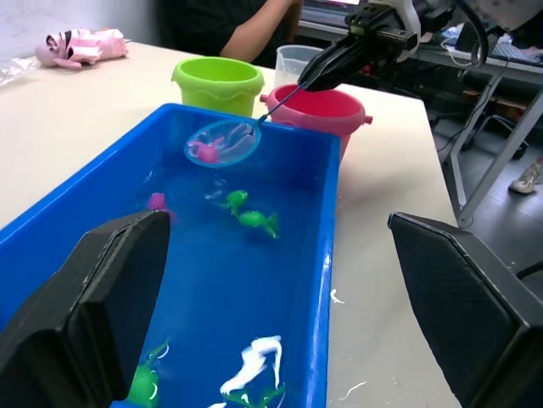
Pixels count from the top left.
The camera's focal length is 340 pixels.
Input: the spot at 268,305 vs the spot at 183,356, which is further away
Output: It's the spot at 268,305.
Input: What depth would a depth sensor at the camera report for the spot at 267,314?
Output: About 9.6 in.
Input: Find the depth of the spot at 143,175.
Output: Close to 12.9 in.
Input: Please tell me the depth of the spot at 271,349 as seen from the camera.
Output: That's 8.7 in.
Input: i need the depth for the spot at 304,163
Output: The camera is 13.7 in from the spot at 304,163.
Input: How far apart, point to point, are the spot at 143,175 and the spot at 267,314?
Output: Around 7.3 in.
Input: What's the camera depth reading for the spot at 352,189?
Output: The camera is 16.4 in from the spot at 352,189.
Input: I want to know how far the spot at 268,305 is from the spot at 352,189.
Output: Approximately 8.6 in.
